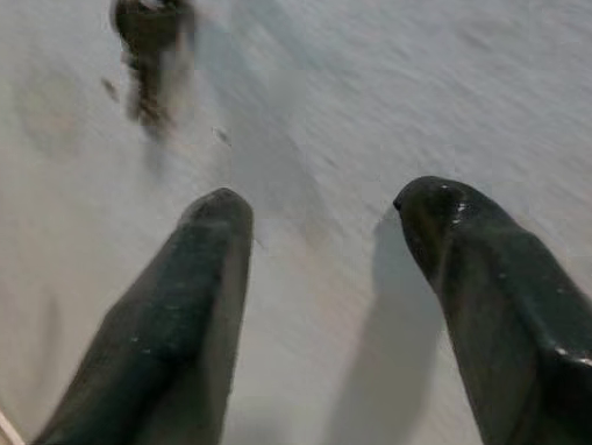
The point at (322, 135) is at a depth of 4.4in.
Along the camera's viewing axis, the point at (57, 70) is 7.1in out.
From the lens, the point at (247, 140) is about 5.1in away.
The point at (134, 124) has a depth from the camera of 6.3in.
